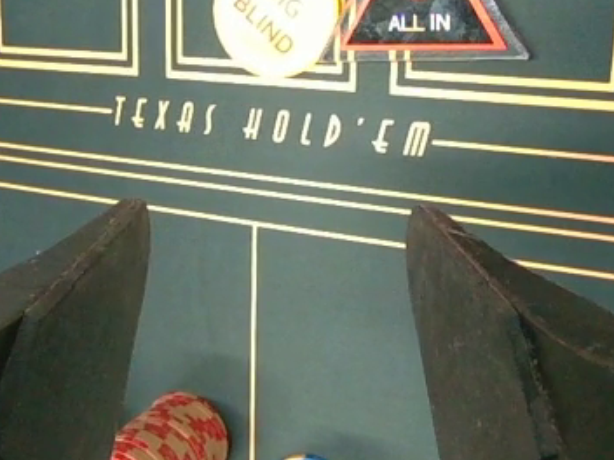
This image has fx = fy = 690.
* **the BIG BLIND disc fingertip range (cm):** 12.0
